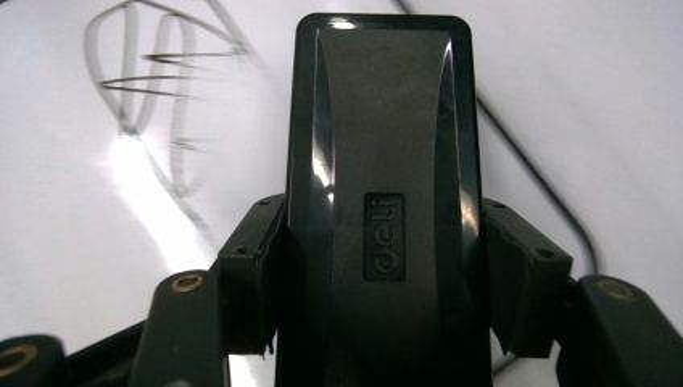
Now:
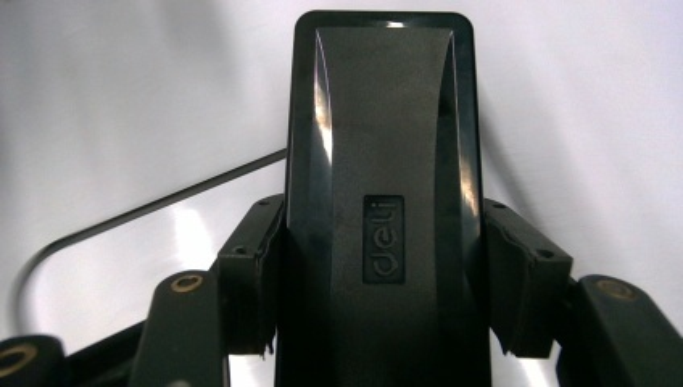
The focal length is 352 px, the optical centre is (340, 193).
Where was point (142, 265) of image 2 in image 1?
[40, 29]
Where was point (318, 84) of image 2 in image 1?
moved
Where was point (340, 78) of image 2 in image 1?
moved
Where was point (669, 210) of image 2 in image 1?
out of view
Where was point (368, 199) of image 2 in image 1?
moved
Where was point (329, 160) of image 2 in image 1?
moved
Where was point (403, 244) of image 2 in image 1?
moved
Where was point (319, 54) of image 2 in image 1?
moved
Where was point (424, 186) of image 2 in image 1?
moved
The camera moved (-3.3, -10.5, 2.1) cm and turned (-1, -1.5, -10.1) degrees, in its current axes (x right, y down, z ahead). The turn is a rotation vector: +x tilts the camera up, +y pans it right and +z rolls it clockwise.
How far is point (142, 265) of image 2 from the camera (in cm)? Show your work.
Match in image 1: (40, 29)
Lens distortion: small
Without the rotation = (40, 29) rotated by (1, 1.5, 10.1) degrees = (86, -24)
Shift in y = -24 - 265 = -289 px
Pixels from centre = -24 - 193 = -217 px
Depth = (focal length * move down - pixels from centre * move ahead) / shift = (352 * (-10.5) - (-217) * 2.1) / (-289) = (-3696 - (-455.7)) / (-289) = -3240.3 / (-289) = 11.2 cm
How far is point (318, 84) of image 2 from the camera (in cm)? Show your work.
Match in image 1: it moved, so can't triangulate
Depth: about 8.3 cm
